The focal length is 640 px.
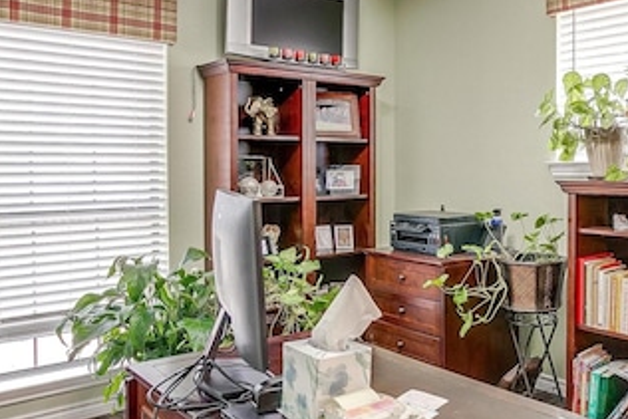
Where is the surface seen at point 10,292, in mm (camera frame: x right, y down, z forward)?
(-1377, 375, 3332)

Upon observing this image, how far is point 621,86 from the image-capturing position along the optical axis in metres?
2.69

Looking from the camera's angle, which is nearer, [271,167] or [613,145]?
[613,145]

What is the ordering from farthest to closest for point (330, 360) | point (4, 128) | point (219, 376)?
point (4, 128) → point (219, 376) → point (330, 360)

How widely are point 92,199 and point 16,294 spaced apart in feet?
1.78

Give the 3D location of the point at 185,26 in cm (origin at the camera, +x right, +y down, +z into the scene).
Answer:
(-69, -102, 367)

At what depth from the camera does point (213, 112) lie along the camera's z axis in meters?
3.67

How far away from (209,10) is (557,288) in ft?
8.01

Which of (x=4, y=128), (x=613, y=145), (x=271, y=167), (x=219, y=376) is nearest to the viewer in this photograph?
(x=219, y=376)

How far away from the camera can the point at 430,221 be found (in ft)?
11.3

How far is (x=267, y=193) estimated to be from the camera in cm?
376

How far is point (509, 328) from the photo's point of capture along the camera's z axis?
138 inches

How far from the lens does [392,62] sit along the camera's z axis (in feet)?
14.5

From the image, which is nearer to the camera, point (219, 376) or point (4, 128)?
point (219, 376)

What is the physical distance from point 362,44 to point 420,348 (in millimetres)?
2067

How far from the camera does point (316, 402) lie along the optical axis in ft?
4.27

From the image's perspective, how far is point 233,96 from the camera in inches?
139

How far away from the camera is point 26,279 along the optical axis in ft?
11.0

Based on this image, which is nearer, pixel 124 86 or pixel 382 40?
pixel 124 86

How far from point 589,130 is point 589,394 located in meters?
1.20

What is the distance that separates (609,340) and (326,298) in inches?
56.3

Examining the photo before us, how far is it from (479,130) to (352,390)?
9.09ft

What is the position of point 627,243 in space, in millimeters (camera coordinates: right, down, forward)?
(1533, 172, 2966)
